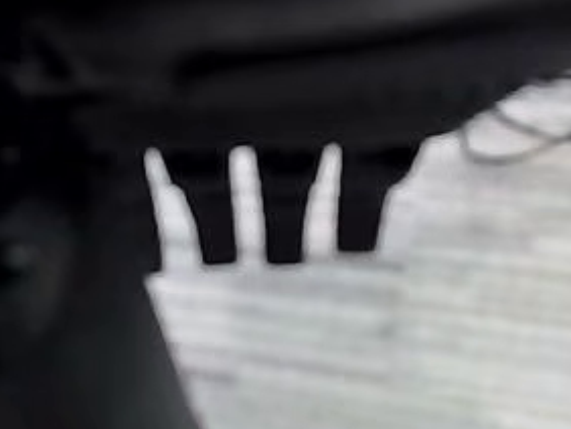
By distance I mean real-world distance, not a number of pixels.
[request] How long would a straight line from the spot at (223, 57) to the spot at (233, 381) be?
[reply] approx 53.2 cm
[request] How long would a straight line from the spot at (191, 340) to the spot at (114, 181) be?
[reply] approx 53.9 cm
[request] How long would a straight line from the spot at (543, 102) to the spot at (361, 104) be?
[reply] approx 58.3 cm
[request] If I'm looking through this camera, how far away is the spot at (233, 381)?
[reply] That's 56.0 cm.
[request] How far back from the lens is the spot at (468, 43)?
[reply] Roughly 6.1 cm.
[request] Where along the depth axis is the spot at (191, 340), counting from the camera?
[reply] I'd say 58.2 cm.
